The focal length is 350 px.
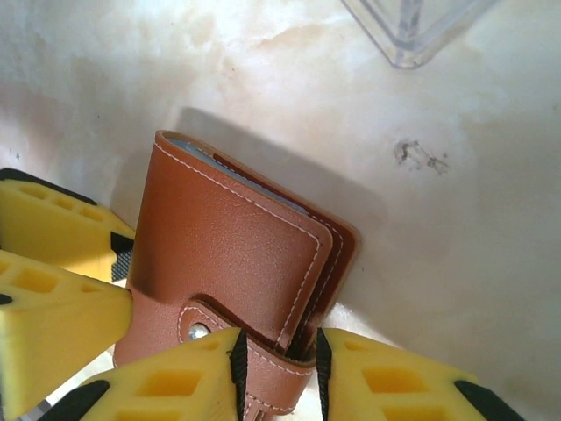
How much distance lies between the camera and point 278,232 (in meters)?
0.094

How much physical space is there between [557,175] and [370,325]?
60 millimetres

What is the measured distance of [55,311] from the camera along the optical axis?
0.307 feet

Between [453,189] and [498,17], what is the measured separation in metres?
0.038

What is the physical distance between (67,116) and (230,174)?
122 millimetres

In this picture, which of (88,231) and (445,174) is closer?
(445,174)

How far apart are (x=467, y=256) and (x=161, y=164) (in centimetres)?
9.3

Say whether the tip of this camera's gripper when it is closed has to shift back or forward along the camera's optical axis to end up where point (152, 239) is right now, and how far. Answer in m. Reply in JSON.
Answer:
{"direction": "forward", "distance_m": 0.028}

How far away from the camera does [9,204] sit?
135 millimetres

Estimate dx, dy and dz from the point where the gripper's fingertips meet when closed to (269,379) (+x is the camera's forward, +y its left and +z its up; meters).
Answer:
(0.011, 0.004, -0.015)

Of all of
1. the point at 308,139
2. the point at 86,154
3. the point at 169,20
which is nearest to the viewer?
the point at 308,139

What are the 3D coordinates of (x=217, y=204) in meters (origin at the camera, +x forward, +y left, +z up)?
(0.102, 0.019, 0.003)

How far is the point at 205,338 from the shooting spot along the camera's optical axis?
0.083m

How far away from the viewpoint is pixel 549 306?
0.077 meters

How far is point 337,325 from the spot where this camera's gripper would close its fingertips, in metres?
0.022

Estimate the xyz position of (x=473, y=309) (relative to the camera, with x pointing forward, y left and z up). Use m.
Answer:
(0.086, -0.048, -0.024)

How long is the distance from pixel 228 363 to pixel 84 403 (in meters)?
0.027

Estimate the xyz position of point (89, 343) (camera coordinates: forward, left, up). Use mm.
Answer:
(107, 60, -40)

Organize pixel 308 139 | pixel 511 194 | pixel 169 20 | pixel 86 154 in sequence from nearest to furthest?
pixel 511 194, pixel 308 139, pixel 169 20, pixel 86 154

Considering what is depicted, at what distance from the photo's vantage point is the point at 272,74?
0.346ft

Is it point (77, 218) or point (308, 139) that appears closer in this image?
point (308, 139)

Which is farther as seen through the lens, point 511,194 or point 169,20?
point 169,20

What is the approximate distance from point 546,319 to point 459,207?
0.031 meters

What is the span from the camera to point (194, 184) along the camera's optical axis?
10.6 centimetres

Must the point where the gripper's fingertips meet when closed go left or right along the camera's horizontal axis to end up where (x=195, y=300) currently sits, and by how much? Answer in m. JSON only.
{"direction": "left", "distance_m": 0.028}

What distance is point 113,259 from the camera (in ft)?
0.489

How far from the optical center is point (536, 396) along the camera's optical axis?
0.081m
